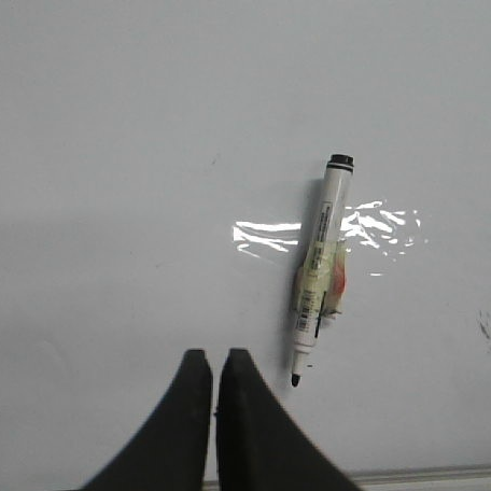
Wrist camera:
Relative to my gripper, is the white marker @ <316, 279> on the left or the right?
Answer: Right
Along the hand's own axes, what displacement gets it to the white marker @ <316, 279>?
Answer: Right 59 mm, then down 57 mm, then forward 177 mm
